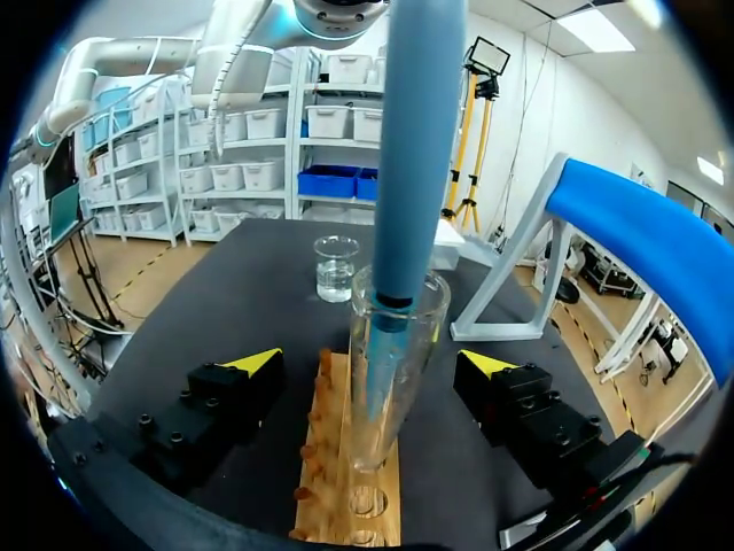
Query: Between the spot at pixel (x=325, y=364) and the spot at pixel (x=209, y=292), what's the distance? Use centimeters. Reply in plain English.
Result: The 3D distance between the spot at pixel (x=325, y=364) and the spot at pixel (x=209, y=292) comes to 27.6 centimeters.
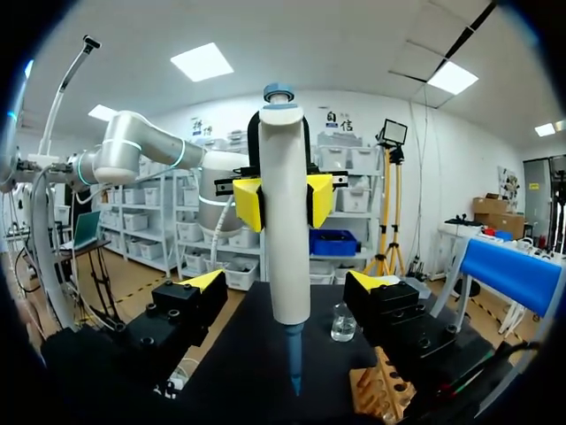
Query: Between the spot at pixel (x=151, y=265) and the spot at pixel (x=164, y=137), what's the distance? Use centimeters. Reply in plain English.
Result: The 3D distance between the spot at pixel (x=151, y=265) and the spot at pixel (x=164, y=137) comes to 257.6 centimeters.
